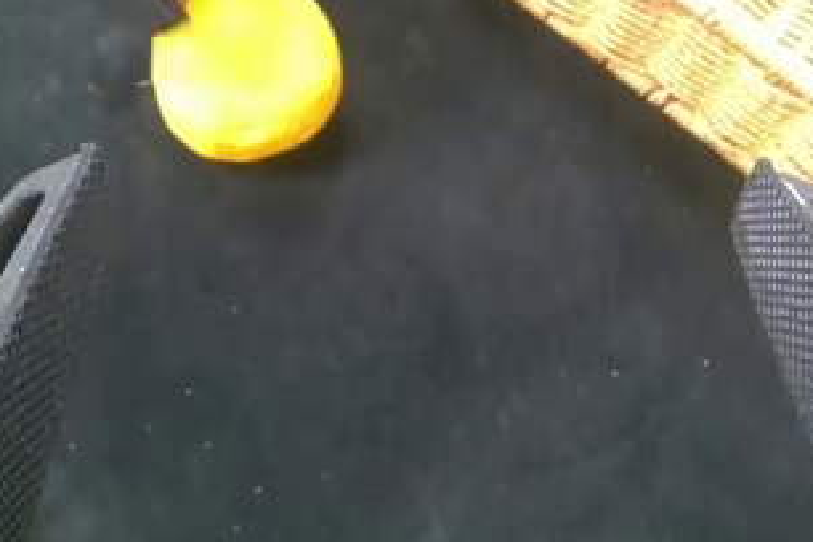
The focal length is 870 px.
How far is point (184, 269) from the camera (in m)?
0.340
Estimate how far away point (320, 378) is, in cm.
32.0
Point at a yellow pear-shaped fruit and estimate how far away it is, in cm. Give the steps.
Location: (243, 65)
Endpoints: (150, 66), (341, 66)
Span in pixels = 341 - 150 = 191 px
Real span ≈ 7.2 cm
Depth = focal length × real span / span in pixels = 870 × 7.2 / 191 = 32.8 cm
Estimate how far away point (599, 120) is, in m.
0.358
